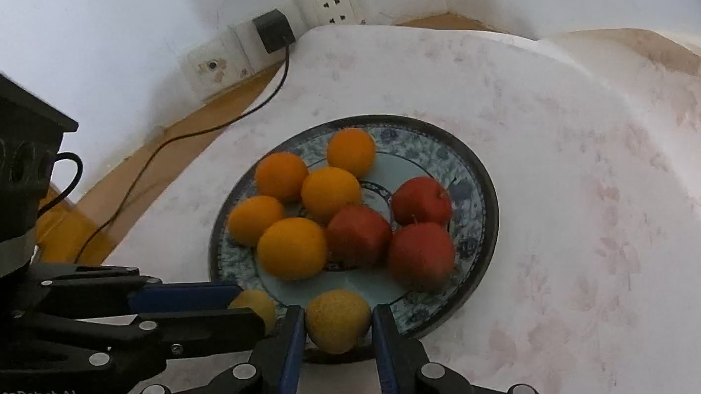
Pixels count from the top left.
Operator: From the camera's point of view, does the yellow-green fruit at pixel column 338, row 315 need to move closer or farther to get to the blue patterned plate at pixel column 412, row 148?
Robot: farther
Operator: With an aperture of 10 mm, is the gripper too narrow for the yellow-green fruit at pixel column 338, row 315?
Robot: yes
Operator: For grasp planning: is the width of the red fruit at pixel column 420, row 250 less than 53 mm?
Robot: yes
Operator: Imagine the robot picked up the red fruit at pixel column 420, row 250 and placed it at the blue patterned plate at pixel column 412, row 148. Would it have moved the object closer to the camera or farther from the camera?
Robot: farther
